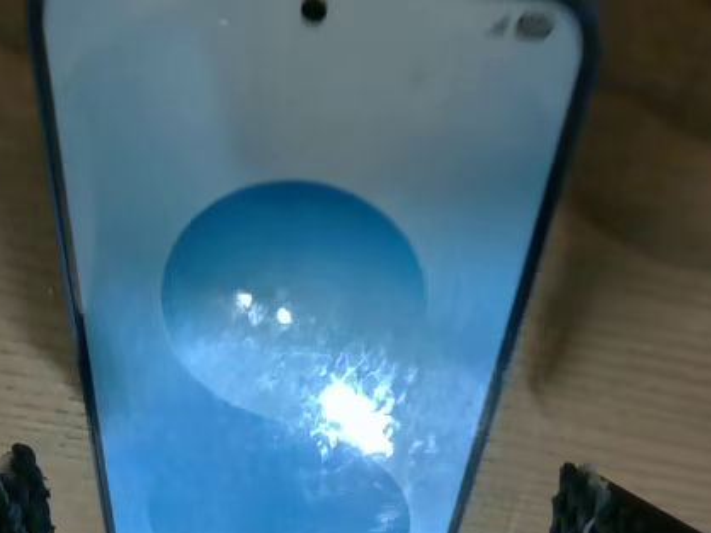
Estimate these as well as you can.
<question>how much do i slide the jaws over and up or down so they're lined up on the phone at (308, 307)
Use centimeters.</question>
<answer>The offset is 0.2 cm right and 3.2 cm up.</answer>
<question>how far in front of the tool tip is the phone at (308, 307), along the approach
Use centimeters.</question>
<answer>About 1.1 cm.</answer>
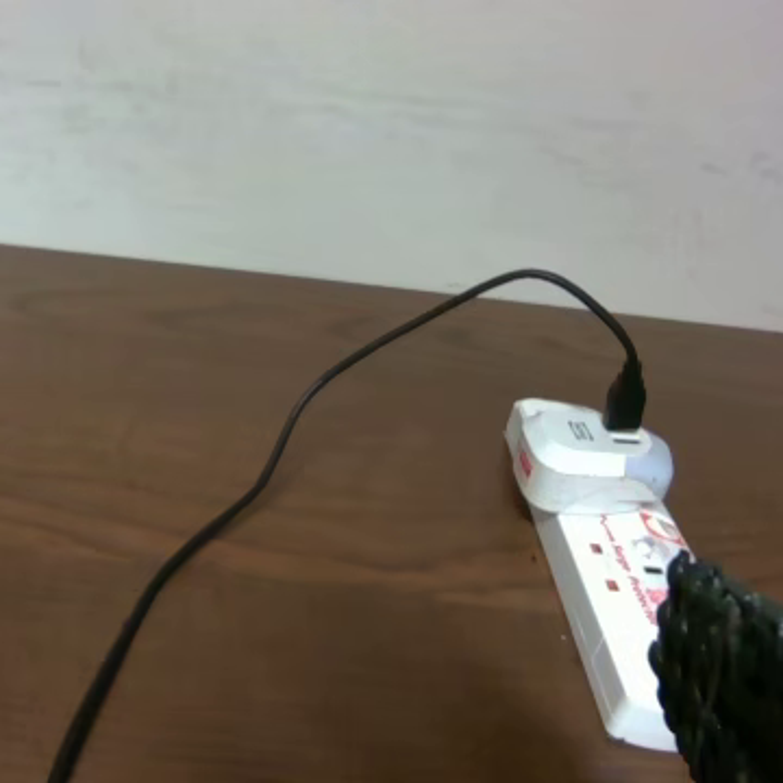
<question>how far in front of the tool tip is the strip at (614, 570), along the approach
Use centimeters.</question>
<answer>About 17.6 cm.</answer>
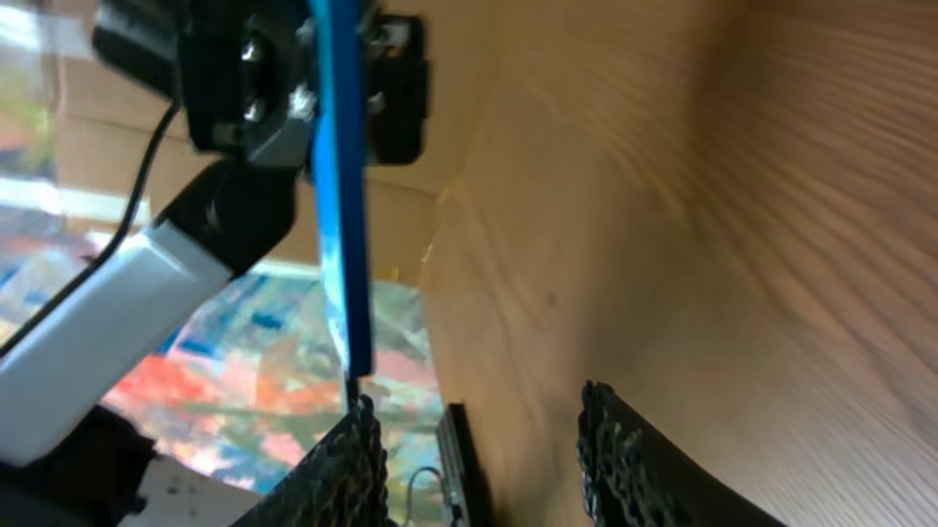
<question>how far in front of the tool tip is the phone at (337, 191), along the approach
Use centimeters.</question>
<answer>About 3.8 cm.</answer>
